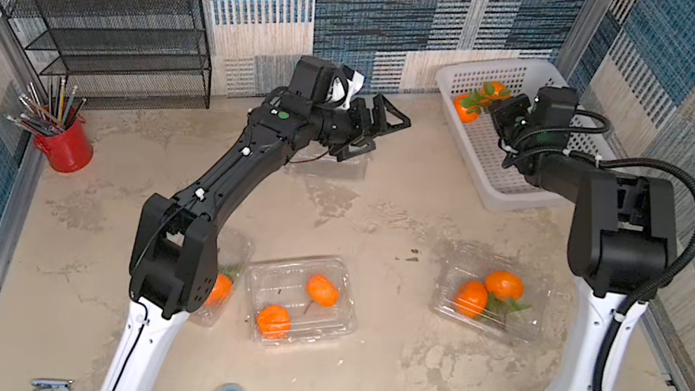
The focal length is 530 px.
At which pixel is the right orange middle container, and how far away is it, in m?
(319, 286), 0.888 m
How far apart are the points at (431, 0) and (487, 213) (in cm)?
44.2
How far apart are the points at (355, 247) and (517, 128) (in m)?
0.358
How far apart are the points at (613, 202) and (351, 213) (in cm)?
49.8
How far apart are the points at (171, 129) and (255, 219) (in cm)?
30.7
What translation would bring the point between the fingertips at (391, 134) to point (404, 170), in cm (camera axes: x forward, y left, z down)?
15.4, -6.0, 6.7
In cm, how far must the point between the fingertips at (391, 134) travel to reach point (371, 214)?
19.5
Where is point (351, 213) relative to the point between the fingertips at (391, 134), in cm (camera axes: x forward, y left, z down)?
12.4, 5.1, 14.9
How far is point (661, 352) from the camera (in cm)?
91.1
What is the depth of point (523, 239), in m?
1.003
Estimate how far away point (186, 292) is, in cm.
61.5
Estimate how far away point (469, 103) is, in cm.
108.8
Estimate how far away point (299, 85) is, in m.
0.781
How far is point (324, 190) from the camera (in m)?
1.078
